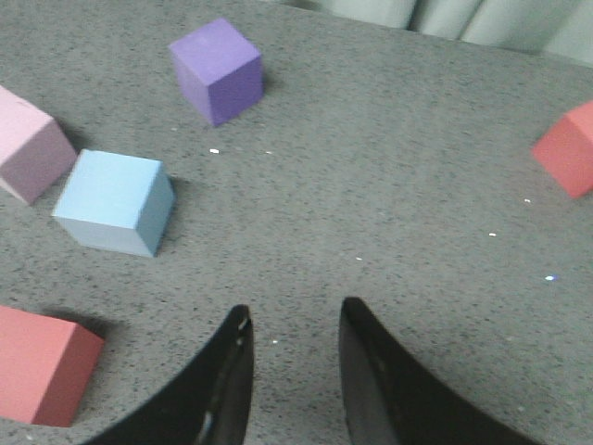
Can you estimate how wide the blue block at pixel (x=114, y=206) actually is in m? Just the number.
0.083
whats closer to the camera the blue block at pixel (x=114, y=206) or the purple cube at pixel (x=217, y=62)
blue block
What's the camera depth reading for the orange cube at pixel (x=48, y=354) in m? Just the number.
0.286
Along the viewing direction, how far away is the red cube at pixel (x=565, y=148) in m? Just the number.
0.414
